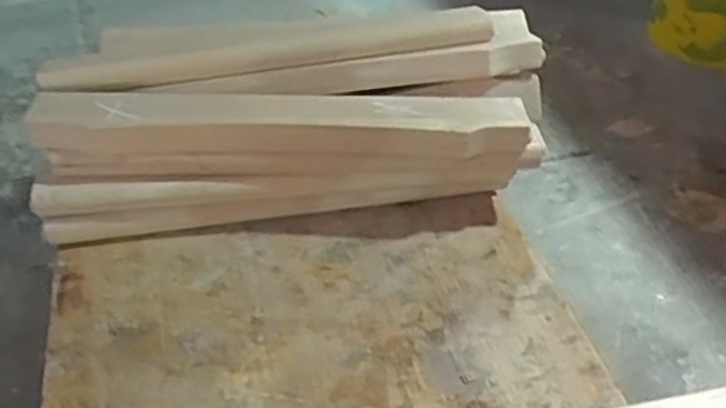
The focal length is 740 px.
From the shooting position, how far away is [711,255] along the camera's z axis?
0.948 meters

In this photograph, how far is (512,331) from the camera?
68.0cm

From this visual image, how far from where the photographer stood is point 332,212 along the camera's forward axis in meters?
0.783

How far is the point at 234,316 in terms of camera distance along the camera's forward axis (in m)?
0.678

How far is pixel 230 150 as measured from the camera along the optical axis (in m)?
0.714

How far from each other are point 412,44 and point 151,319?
0.392 metres

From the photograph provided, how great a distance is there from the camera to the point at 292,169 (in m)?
0.732

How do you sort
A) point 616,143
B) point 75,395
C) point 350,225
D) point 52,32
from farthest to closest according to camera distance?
point 52,32
point 616,143
point 350,225
point 75,395

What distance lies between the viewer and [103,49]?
0.811 m

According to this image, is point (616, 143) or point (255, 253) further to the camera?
point (616, 143)

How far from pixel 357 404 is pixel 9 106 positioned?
2.736 feet

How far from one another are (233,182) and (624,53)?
3.026 feet

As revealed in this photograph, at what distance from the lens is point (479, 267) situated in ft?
2.427

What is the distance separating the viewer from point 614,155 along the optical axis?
1.113m

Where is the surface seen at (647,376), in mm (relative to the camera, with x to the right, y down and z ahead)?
(307, 186, 798)

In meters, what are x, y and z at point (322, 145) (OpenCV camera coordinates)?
(-0.039, -0.057, 0.720)

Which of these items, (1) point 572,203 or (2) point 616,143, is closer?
(1) point 572,203

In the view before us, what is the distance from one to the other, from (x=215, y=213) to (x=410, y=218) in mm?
203

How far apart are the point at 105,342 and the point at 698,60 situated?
1170 mm

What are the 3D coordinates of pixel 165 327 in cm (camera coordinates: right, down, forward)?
(-17.6, 11.0, 66.3)

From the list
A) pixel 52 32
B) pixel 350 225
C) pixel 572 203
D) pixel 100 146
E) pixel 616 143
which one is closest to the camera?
pixel 100 146

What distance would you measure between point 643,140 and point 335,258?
63.2cm

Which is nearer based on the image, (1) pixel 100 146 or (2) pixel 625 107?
(1) pixel 100 146
